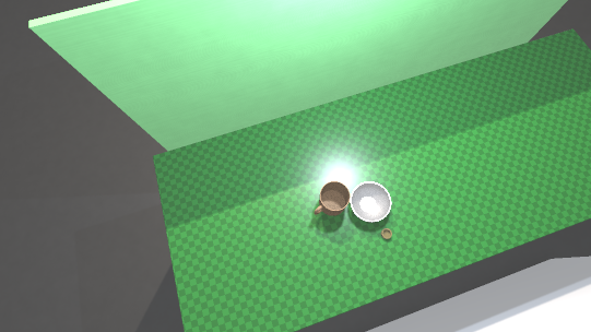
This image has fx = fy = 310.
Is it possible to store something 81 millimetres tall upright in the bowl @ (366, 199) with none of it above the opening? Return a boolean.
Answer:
false
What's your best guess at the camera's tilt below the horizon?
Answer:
approx. 71°
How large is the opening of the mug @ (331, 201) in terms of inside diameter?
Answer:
approx. 87 millimetres
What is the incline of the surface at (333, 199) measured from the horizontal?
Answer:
approx. 0°
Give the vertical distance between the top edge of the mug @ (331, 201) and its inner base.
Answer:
approx. 95 millimetres
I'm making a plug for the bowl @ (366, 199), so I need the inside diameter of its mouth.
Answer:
approx. 121 millimetres
